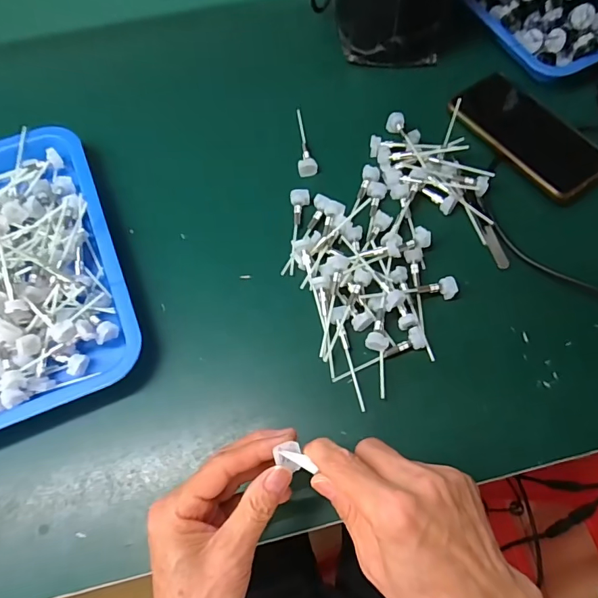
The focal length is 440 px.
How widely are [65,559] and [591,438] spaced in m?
0.425

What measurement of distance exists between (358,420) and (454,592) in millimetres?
166

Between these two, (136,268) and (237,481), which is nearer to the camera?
(237,481)

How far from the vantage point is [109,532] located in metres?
0.337

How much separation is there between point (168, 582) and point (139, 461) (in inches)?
5.56

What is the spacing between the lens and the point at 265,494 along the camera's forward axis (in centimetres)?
25.3

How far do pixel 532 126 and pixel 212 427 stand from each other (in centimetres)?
45.7

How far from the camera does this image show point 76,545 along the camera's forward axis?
333 mm

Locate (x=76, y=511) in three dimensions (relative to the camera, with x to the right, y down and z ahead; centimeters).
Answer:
(-17.1, 16.8, 34.4)

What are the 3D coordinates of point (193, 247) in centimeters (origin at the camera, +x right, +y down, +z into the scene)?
(-10.0, -4.5, 44.3)

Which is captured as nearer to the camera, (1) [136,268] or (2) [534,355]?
(2) [534,355]

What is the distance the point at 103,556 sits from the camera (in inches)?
13.09

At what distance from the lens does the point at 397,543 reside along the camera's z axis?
202 mm

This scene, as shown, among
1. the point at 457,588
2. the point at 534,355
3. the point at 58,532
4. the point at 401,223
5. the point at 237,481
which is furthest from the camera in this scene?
the point at 401,223

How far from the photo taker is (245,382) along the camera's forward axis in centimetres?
37.8

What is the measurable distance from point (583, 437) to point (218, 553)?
0.985ft

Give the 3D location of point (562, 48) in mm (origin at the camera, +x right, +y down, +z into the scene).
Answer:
(284, -263, 485)

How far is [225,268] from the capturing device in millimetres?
430

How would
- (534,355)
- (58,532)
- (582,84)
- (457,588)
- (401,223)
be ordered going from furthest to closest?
1. (582,84)
2. (401,223)
3. (534,355)
4. (58,532)
5. (457,588)

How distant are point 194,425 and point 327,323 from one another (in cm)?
13.9

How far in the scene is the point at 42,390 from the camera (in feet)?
1.244

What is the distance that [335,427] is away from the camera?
1.171 feet

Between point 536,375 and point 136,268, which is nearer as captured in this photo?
point 536,375
